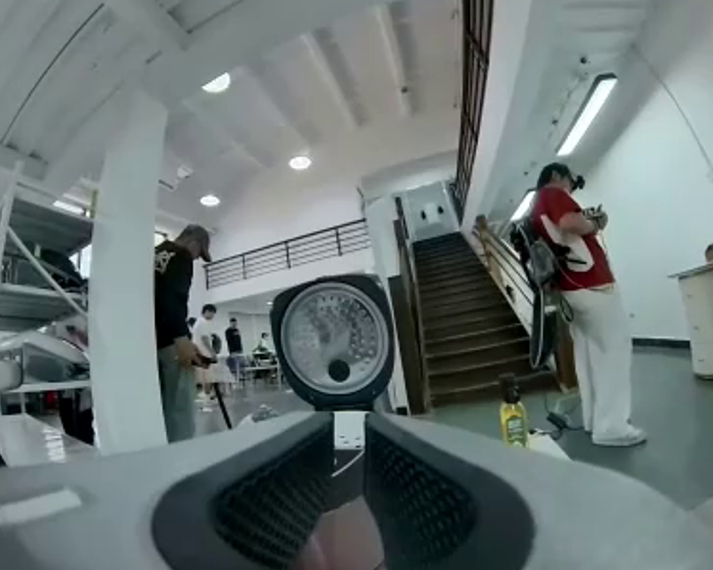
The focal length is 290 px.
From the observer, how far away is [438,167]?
595.8 centimetres

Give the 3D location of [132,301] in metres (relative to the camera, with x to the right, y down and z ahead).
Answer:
(-1.031, 0.085, 1.129)

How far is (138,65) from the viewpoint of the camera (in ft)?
4.062

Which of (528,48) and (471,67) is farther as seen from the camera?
(471,67)

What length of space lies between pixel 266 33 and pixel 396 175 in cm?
532.3

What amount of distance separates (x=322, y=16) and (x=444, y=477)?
176.4 centimetres

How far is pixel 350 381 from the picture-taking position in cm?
57.9

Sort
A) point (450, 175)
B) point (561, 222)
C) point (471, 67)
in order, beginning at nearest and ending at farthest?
point (561, 222) < point (471, 67) < point (450, 175)

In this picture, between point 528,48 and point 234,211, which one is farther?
point 234,211

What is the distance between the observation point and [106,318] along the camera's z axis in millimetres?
1005

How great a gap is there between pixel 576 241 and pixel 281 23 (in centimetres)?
188.5

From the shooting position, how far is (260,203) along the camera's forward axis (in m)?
6.824

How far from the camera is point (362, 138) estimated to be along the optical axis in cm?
608.8

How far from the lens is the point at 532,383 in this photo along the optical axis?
2.338 m

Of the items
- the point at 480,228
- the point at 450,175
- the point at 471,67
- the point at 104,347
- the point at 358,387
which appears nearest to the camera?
the point at 358,387

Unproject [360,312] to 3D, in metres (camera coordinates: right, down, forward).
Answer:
(0.008, 0.056, 0.578)

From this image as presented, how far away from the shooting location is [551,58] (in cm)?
154.5

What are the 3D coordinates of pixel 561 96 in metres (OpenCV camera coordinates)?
(1.889, -1.694, 2.022)

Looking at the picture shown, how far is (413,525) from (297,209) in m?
6.985

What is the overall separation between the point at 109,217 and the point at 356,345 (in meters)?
1.365

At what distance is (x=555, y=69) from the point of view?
1673 mm

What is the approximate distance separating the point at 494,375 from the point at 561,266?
63.86 inches

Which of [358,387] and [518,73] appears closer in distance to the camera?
[358,387]
